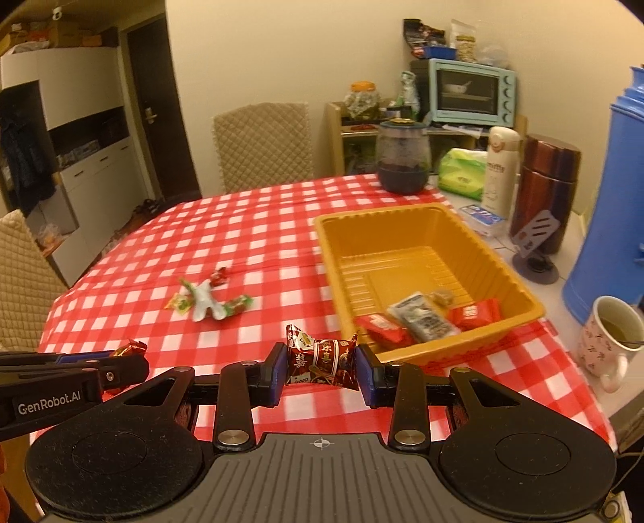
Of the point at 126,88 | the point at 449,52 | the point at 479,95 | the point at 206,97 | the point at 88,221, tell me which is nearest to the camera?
the point at 449,52

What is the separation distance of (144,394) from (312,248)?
436 mm

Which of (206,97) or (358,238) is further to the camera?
(206,97)

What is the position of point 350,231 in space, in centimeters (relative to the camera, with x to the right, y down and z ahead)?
(4.4, -7.1, 44.9)

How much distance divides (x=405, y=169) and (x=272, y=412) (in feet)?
1.791

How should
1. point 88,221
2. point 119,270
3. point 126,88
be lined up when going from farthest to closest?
point 126,88 → point 88,221 → point 119,270

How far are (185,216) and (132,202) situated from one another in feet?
8.321

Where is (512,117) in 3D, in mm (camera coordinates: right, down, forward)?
(899, -756, 1056)

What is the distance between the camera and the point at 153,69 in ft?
7.190

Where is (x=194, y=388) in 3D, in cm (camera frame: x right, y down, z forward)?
(-3.9, 3.4, 8.2)

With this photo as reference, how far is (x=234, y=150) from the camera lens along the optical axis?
47.21 inches

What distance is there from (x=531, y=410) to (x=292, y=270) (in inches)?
16.08

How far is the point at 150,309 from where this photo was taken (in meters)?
0.412

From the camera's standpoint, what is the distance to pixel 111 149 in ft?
7.014

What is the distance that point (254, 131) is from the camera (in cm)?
117.4

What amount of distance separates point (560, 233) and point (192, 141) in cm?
159.2

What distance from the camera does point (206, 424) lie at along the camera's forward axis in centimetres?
26.0

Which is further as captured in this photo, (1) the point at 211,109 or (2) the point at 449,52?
(1) the point at 211,109

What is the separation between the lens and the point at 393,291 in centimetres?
39.6

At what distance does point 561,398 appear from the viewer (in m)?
0.226

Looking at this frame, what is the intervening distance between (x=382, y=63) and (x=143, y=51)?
8.730 ft

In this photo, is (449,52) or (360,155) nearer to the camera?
(449,52)

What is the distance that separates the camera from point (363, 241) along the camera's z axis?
45.7 centimetres
